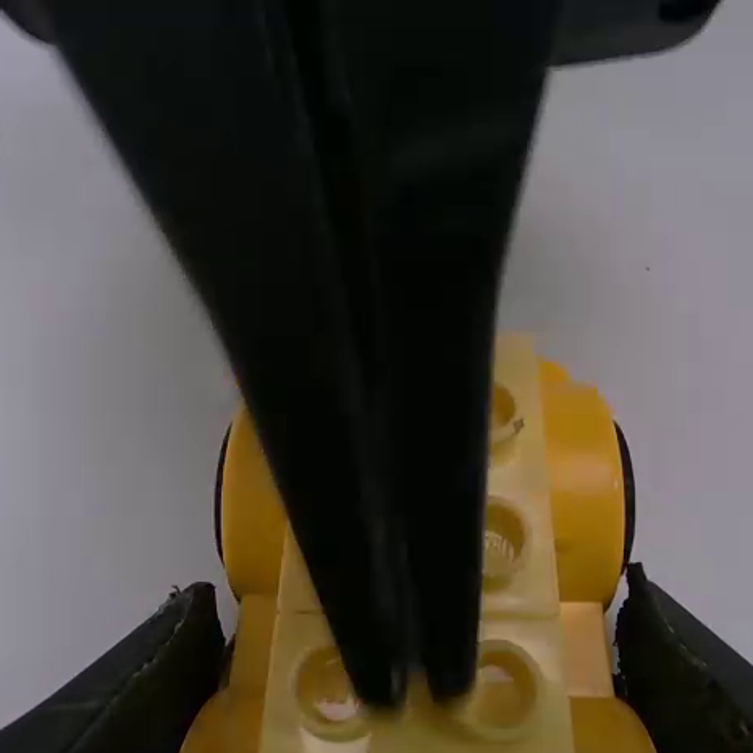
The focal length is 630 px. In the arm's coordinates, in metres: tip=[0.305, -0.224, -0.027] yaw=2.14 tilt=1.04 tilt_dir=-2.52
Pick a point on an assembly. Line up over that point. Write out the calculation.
Assembly: pixel (514, 558)
Where the gripper would land: (408, 622)
Gap right in the picture ≈ 0.014 m
Gap up in the picture ≈ 0.000 m
Picture right, in the arm's axes = (cos(yaw), sin(yaw)) = (cos(2.14), sin(2.14)) = (-0.539, 0.842)
Picture up, in the arm's axes = (-sin(yaw), cos(yaw)) = (-0.842, -0.539)
Move = gap right * picture right + gap up * picture up = 0.014 * (-0.539, 0.842) + 0.000 * (-0.842, -0.539) = (-0.008, 0.012) m
New position = tip + move = (0.305, -0.224) + (-0.008, 0.012) = (0.297, -0.212) m
Length of the move = sqrt((-0.008)^2 + 0.012^2) = 0.014 m
Lined up before the move (within 0.02 m)? 0.014 < 0.02, so yes
